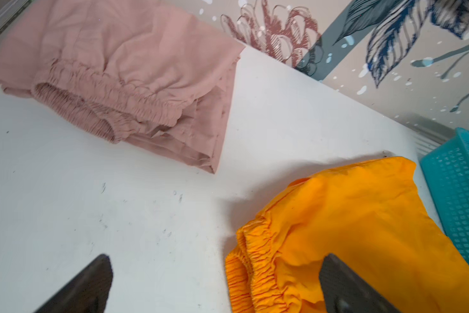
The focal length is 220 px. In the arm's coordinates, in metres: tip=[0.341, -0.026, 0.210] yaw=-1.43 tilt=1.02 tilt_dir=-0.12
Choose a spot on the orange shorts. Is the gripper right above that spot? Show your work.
Orange shorts: pixel (357, 236)
Where the gripper would land: (147, 267)
Offset right in the picture ≈ 0.353 m
Offset up in the picture ≈ 0.042 m
Picture right, in the arm's axes = (cos(yaw), sin(yaw)) = (cos(-1.43), sin(-1.43)) = (0.140, -0.990)
Picture up, in the arm's axes = (-sin(yaw), cos(yaw)) = (0.990, 0.140)
Move = offset right × picture right + offset up × picture up = 0.353 × (0.140, -0.990) + 0.042 × (0.990, 0.140) = (0.091, -0.344) m
Goal = tip + move = (0.341, -0.026) + (0.091, -0.344) = (0.432, -0.370) m
Length of the move = √(0.091² + (-0.344)²) = 0.356 m
Lined up (within 0.02 m)? 0.356 ≥ 0.02, so no
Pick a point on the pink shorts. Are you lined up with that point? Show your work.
Pink shorts: pixel (125, 55)
Where the gripper would land: (147, 267)
Offset right in the picture ≈ -0.073 m
Offset up in the picture ≈ 0.250 m
Picture right, in the arm's axes = (cos(yaw), sin(yaw)) = (cos(-1.43), sin(-1.43)) = (0.140, -0.990)
Picture up, in the arm's axes = (-sin(yaw), cos(yaw)) = (0.990, 0.140)
Move = offset right × picture right + offset up × picture up = -0.073 × (0.140, -0.990) + 0.250 × (0.990, 0.140) = (0.237, 0.107) m
Goal = tip + move = (0.341, -0.026) + (0.237, 0.107) = (0.578, 0.081) m
Length of the move = √(0.237² + 0.107²) = 0.260 m
Lined up (within 0.02 m)? 0.260 ≥ 0.02, so no
